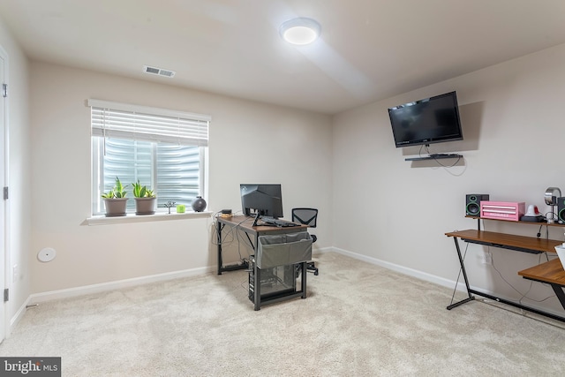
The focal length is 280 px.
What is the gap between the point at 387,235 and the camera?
409 cm

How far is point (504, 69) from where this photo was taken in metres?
2.88

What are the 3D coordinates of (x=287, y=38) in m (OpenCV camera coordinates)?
(0.04, -1.27, 2.33)

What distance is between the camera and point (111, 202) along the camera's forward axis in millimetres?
3178

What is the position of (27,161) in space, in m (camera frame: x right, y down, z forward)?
(-2.53, -0.27, 2.74)

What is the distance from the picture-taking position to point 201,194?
389 cm

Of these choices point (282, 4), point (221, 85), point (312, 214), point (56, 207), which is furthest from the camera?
point (312, 214)

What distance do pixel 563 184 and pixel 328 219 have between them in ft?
10.2

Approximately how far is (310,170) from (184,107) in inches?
89.0

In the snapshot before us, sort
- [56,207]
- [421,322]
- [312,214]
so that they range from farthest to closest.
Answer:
[312,214] > [56,207] > [421,322]

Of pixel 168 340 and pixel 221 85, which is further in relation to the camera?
pixel 221 85

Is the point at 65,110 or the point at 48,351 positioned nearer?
the point at 48,351

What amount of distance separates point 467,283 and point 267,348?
2254 millimetres

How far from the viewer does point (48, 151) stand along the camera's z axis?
291cm

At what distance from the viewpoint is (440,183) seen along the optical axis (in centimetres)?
346

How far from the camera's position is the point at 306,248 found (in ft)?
9.73

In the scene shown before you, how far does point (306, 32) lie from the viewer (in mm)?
2260

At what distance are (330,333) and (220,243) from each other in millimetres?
2037

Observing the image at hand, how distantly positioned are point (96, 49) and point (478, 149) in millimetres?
4094

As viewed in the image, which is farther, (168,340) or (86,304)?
(86,304)

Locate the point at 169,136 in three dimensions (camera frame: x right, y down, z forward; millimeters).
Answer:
(-1480, -680, 3598)

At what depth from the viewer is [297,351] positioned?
2039 mm

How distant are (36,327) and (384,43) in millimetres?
3916
